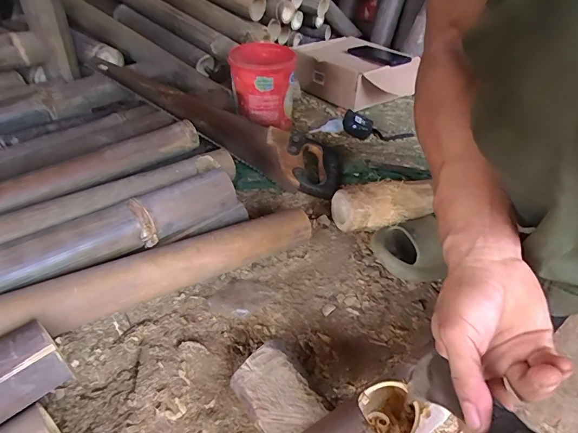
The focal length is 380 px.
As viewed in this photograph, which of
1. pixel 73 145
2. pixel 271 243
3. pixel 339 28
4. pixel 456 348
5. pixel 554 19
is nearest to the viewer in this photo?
pixel 554 19

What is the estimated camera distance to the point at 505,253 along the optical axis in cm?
28.7

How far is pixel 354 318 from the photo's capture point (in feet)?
1.66

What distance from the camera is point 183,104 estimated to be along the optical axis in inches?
27.59

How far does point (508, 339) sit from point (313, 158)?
1.642 feet

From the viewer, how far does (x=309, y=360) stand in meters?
0.45

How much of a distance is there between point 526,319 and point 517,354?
0.03 m

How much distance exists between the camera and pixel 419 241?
54.8cm

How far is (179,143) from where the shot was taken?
1.962ft

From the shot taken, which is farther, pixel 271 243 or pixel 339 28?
pixel 339 28

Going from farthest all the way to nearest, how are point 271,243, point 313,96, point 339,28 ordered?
point 339,28 → point 313,96 → point 271,243

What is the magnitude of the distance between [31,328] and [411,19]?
4.039 feet

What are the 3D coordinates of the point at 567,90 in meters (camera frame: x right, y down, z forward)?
(0.125, -0.057, 0.169)

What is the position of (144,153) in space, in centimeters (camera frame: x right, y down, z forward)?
(-21.6, -9.4, 56.1)

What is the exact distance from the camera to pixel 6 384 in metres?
0.30

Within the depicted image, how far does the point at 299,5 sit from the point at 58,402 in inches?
47.53

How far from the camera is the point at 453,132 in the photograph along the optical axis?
1.110 feet

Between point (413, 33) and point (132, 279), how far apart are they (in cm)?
99.9

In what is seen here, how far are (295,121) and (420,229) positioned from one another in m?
0.46

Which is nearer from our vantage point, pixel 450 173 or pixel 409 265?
pixel 450 173

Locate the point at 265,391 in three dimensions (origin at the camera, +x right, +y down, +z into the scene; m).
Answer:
(-0.024, 0.178, 0.381)

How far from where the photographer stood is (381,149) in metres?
0.81

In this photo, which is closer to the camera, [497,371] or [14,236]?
[497,371]
